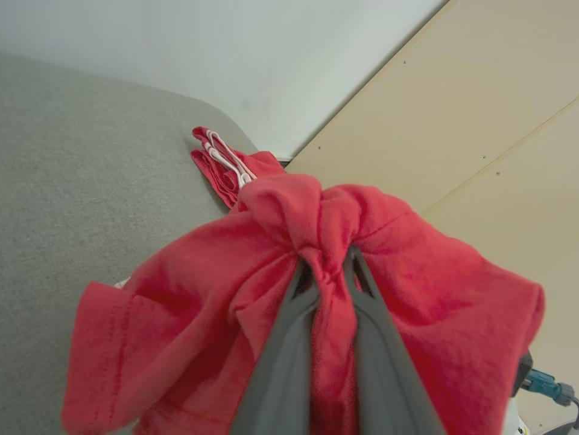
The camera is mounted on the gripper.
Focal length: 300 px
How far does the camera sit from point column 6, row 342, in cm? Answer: 17 cm
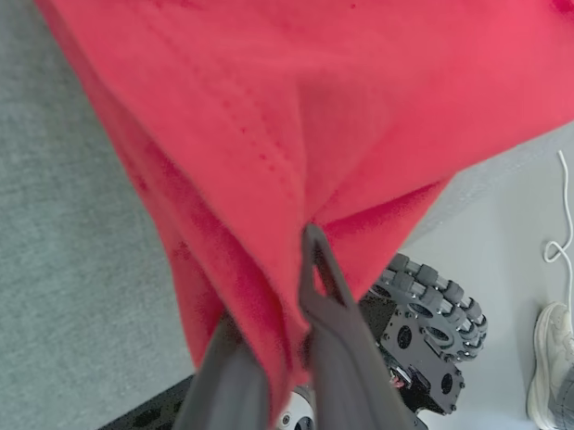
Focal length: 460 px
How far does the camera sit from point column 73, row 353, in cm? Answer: 11 cm
